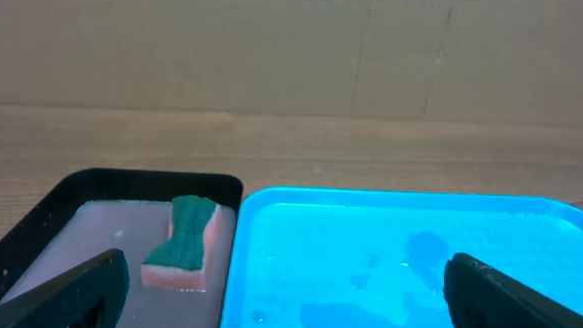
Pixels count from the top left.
Q: How far does the hand have to reach forward to get level with the cyan plate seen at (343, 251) in metres?
A: ~0.177 m.
Q: Horizontal alignment with the cyan plate requires moving which way, left or right?
A: Right.
